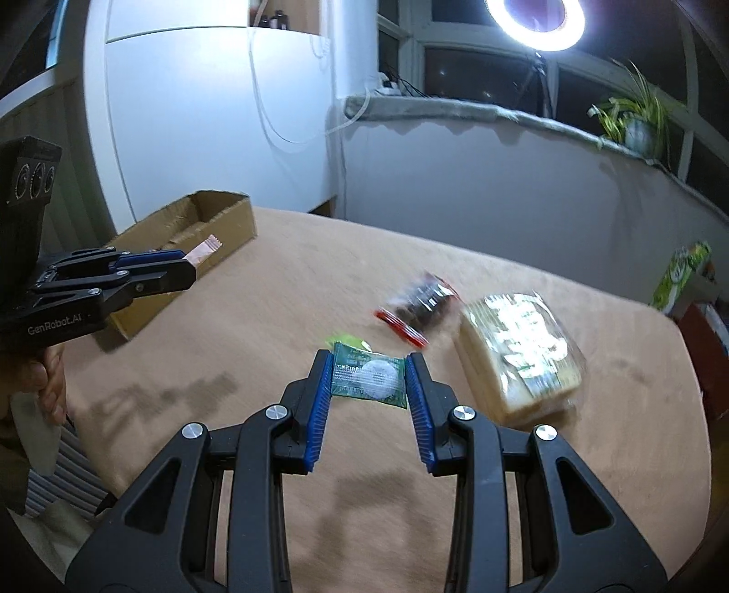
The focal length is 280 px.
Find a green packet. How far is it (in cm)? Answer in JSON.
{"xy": [370, 375], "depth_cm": 11.7}
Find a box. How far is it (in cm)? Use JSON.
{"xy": [228, 224], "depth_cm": 33.8}
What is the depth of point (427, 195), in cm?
75.0
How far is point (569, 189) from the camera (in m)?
0.546
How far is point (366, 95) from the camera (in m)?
0.653
